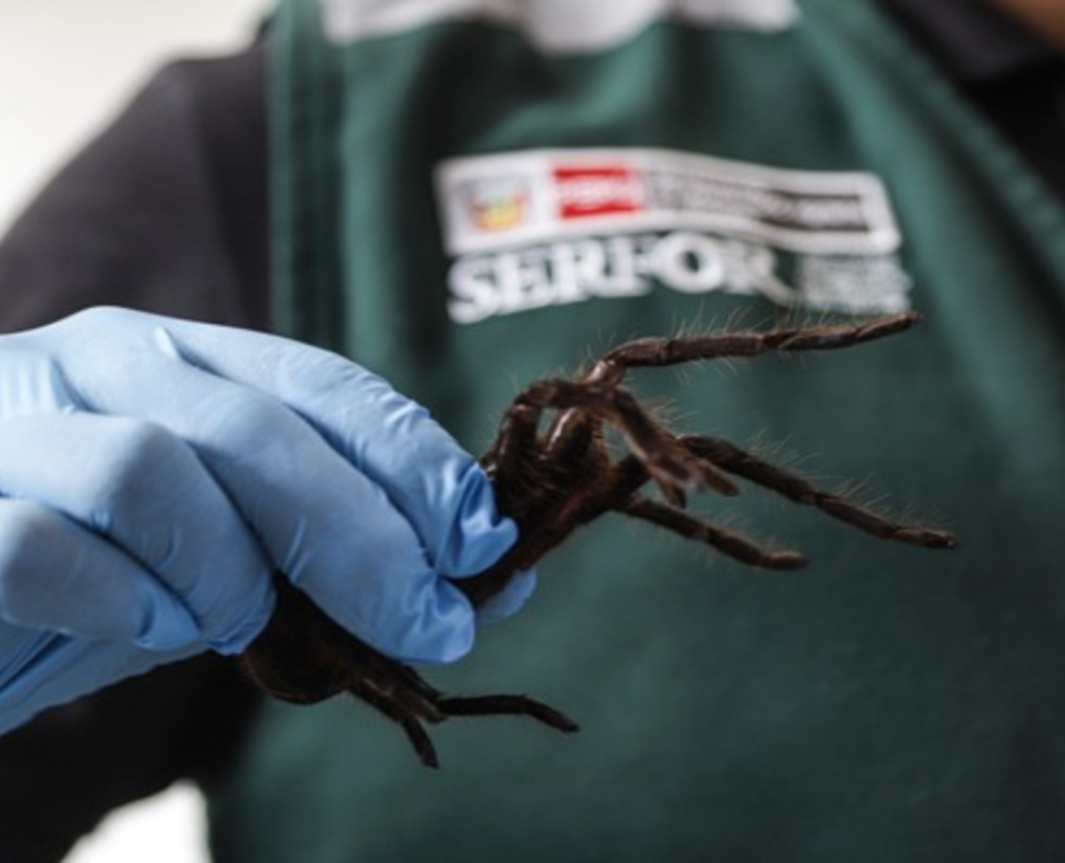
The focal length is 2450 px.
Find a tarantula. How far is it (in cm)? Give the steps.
Position in the image: (564, 504)
Opposite edges: (271, 693), (916, 320)
Span in the image = sqrt((916 - 271)^2 + (693 - 320)^2) = 745 px
Real span ≈ 12.3 cm
Distance from the camera = focal length * real span / span in the image = 2450 * 12.3 / 745 = 40.4 cm
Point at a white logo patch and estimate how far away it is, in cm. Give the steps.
Position in the image: (661, 232)
Opposite edges: (445, 223), (898, 240)
Span in the image = sqrt((898 - 445)^2 + (240 - 223)^2) = 453 px
Real span ≈ 10.4 cm
Distance from the camera = focal length * real span / span in the image = 2450 * 10.4 / 453 = 56.2 cm
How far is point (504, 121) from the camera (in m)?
0.584
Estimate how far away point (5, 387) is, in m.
0.417
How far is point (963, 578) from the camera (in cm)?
51.6
